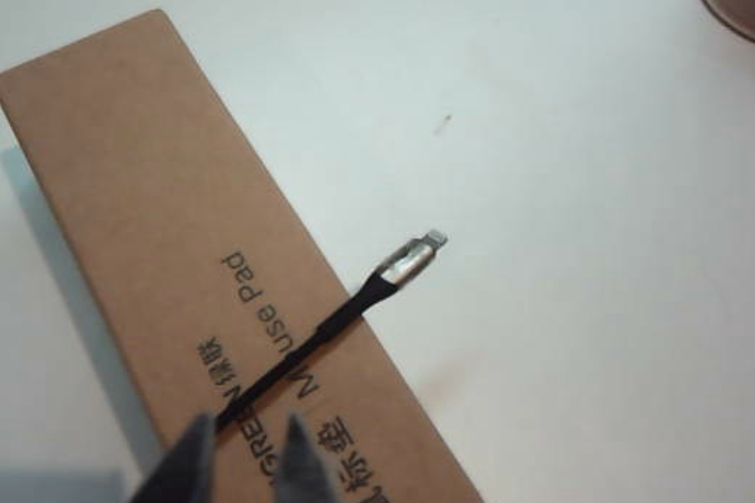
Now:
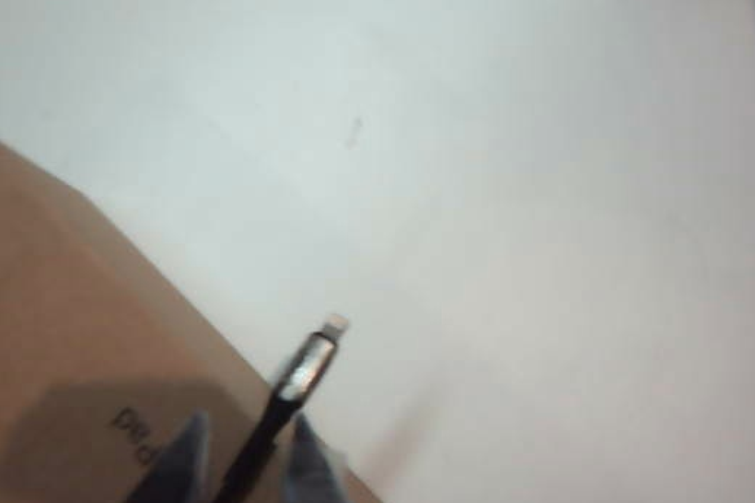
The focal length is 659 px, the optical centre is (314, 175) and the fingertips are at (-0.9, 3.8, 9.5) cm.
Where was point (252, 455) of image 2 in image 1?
[346, 318]
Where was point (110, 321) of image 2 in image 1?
[237, 179]
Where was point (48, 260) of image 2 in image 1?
[192, 117]
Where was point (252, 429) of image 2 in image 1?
[347, 300]
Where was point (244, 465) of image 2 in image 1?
[335, 324]
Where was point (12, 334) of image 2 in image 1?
[147, 164]
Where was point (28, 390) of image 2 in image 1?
[152, 212]
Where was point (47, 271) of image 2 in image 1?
[189, 125]
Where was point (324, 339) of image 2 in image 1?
[425, 244]
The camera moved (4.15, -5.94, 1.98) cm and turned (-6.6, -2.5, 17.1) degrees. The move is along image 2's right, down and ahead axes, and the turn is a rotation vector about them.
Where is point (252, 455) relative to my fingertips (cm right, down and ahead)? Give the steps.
Match in image 1: (346, 318)
Lens distortion: small
Without the rotation = (346, 318) rotated by (6.6, 2.5, -17.1) degrees = (403, 222)
Parallax in y = 222 - 455 = -233 px
Pixels from centre = 222 - 175 = 47 px
Depth = (focal length · move down - pixels from centre · move ahead) / parallax = (659 · (-5.94) - 47 · 1.98) / (-233) = (-3914.46 - 93.06) / (-233) = -4007.52 / (-233) = 17.2 cm
Right of the camera = (x - centre x) · depth / focal length = (252 - 314) · 17.2 / 659 = -1.6 cm
Down from the camera = (y - centre y) · depth / focal length = (455 - 175) · 17.2 / 659 = 7.3 cm
From the fingertips = (right, down, depth) - fingertips = (-1.6, 7.3, 17.2) - (-0.9, 3.8, 9.5) = (-0.7, 3.5, 7.7) cm
Between the fingers? no
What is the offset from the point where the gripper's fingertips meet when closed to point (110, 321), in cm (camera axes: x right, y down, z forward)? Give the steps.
Match in image 1: (237, 179)
Lens distortion: small
Without the rotation = (237, 179) rotated by (6.6, 2.5, -17.1) degrees = (259, 122)
Parallax in y = 122 - 321 = -199 px
Pixels from centre = 122 - 175 = -53 px
Depth = (focal length · move down - pixels from centre · move ahead) / parallax = (659 · (-5.94) - (-53) · 1.98) / (-199) = (-3914.46 - (-104.94)) / (-199) = -3809.52 / (-199) = 19.1 cm
Right of the camera = (x - centre x) · depth / focal length = (110 - 314) · 19.1 / 659 = -5.9 cm
Down from the camera = (y - centre y) · depth / focal length = (321 - 175) · 19.1 / 659 = 4.2 cm
From the fingertips = (right, down, depth) - fingertips = (-5.9, 4.2, 19.1) - (-0.9, 3.8, 9.5) = (-5.0, 0.4, 9.6) cm
Between the fingers? no
